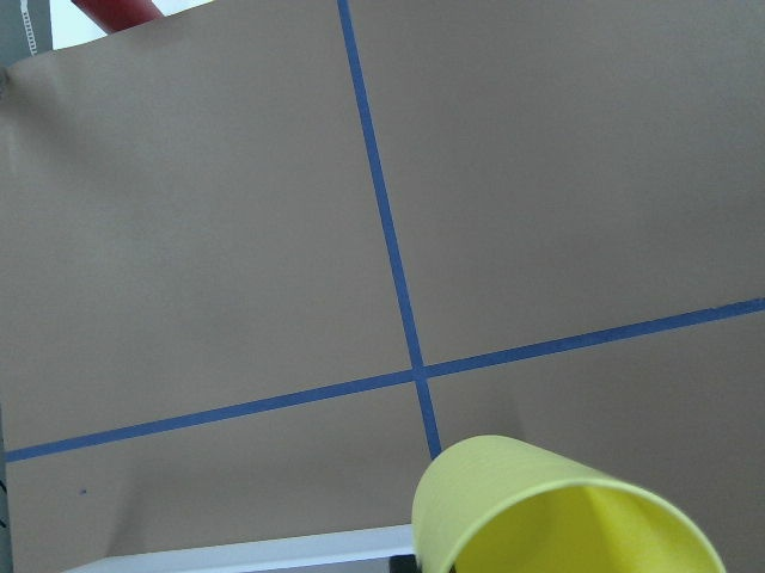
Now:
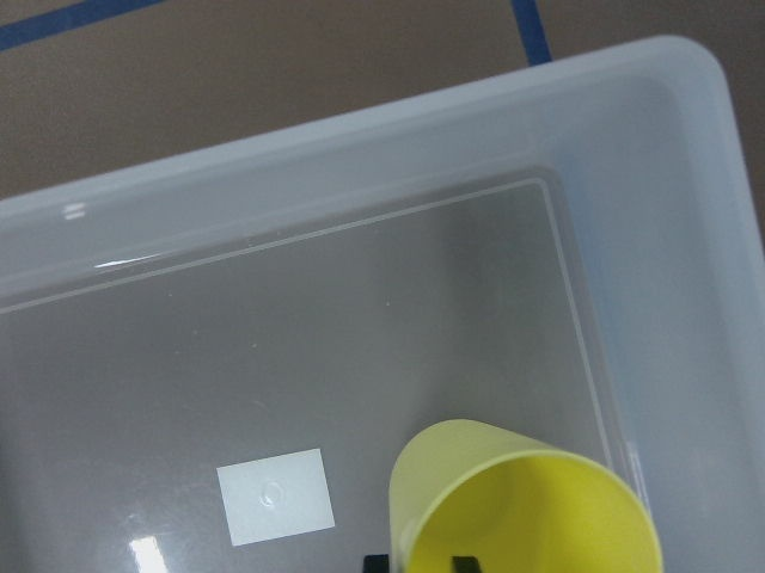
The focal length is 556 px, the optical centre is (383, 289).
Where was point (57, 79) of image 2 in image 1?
[199, 443]
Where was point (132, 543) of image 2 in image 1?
out of view
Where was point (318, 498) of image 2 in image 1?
out of view
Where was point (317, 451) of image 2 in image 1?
out of view
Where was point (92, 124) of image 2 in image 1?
[212, 468]
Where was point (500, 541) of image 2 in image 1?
out of view
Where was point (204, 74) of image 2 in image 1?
[268, 449]
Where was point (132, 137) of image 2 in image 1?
[229, 477]
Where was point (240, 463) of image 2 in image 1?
out of view
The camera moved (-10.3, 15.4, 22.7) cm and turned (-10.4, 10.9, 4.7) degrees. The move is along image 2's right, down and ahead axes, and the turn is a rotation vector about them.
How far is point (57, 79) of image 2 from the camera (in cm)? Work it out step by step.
Match in image 1: (199, 443)
Lens distortion: small
Without the rotation = (199, 443) rotated by (10.4, -10.9, -4.7) degrees = (92, 366)
Parallax in y = 366 - 79 = 287 px
Pixels from centre = 366 - 289 = 77 px
Depth = (focal length * move down - pixels from centre * move ahead) / parallax = (556 * 15.4 - 77 * 22.7) / 287 = (8562.4 - 1747.9) / 287 = 6814.5 / 287 = 23.7 cm
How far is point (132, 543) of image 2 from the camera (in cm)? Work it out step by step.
Match in image 1: out of view, so can't triangulate
Estimated depth ~ 24.0 cm
